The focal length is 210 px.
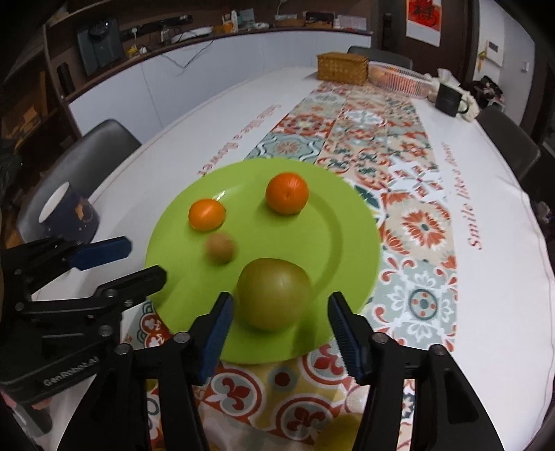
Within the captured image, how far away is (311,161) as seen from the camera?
0.274 meters

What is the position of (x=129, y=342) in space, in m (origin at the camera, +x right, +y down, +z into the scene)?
(-0.144, 0.098, 0.148)

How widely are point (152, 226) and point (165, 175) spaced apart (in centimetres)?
10.7

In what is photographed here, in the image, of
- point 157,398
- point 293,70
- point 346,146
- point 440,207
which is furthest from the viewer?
point 293,70

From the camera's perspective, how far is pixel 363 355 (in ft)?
0.206

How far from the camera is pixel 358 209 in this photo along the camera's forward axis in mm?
194

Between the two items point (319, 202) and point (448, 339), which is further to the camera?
point (319, 202)

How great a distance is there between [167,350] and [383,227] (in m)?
0.211

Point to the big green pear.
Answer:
[274,293]

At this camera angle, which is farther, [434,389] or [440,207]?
[440,207]

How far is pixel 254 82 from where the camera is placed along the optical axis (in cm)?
59.6

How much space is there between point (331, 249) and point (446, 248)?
13.6cm

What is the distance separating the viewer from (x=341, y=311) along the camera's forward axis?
3.54 inches

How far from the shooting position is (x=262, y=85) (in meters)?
0.546

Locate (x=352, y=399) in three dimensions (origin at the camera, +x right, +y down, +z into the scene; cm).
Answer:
(5.2, 11.7, 11.8)

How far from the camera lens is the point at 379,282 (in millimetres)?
170

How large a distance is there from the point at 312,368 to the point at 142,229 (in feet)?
0.794

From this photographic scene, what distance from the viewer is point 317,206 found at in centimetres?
21.2
